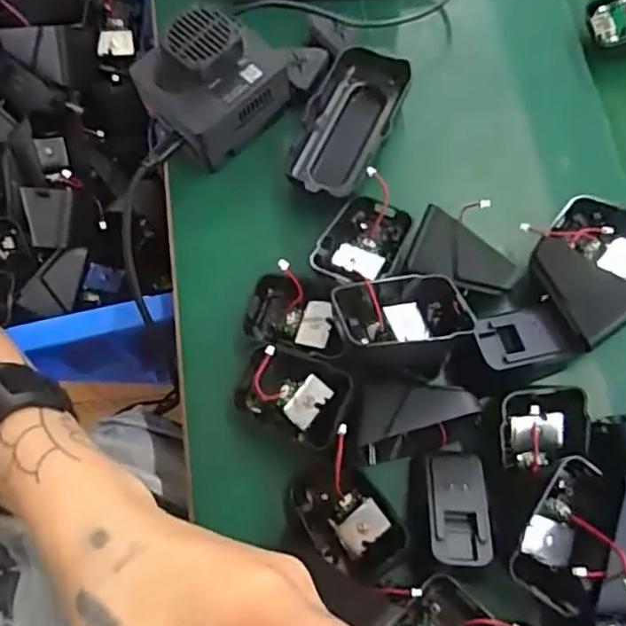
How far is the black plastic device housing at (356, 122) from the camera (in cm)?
40.8
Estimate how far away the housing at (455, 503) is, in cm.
32.1
